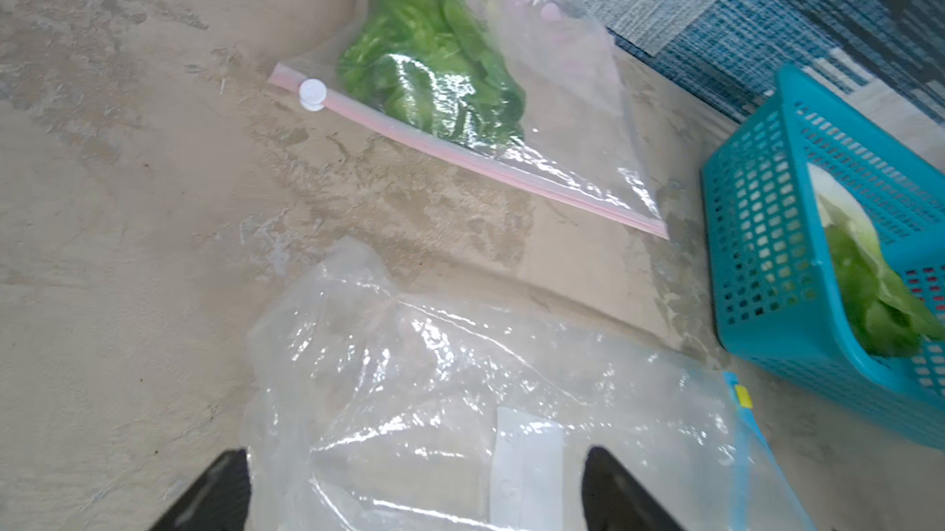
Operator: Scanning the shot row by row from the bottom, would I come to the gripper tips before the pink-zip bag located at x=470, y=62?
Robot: Yes.
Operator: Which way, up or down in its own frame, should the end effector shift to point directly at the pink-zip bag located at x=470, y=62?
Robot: Shift up.
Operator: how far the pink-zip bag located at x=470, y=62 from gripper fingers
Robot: The gap is 22.0 centimeters.
